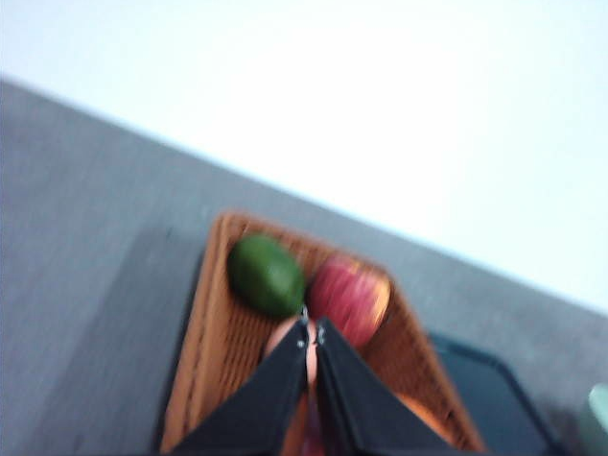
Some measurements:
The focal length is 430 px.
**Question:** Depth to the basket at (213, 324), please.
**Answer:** 10.7 inches from the camera.

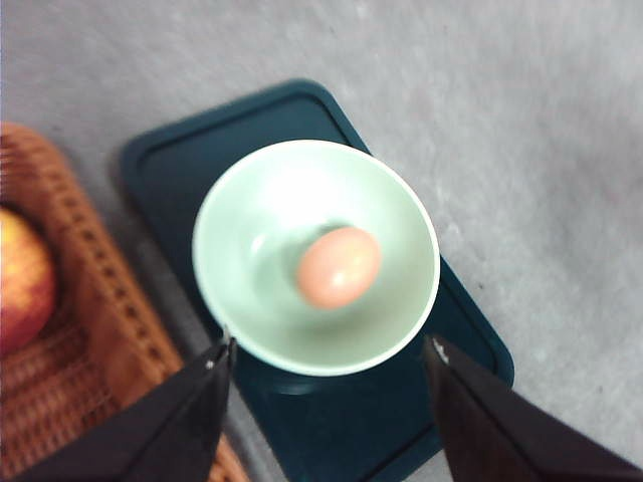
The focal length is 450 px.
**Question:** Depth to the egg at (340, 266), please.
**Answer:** 10.9 inches from the camera.

